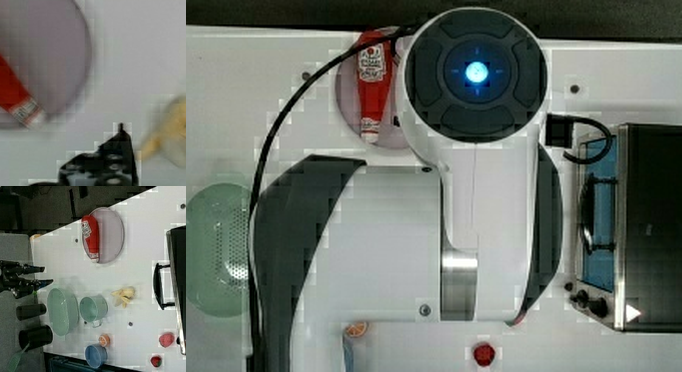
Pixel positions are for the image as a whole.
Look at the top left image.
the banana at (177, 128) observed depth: 21.6in
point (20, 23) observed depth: 20.5in
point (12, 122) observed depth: 21.2in
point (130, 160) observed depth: 5.0in
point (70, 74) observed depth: 20.9in
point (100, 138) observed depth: 21.6in
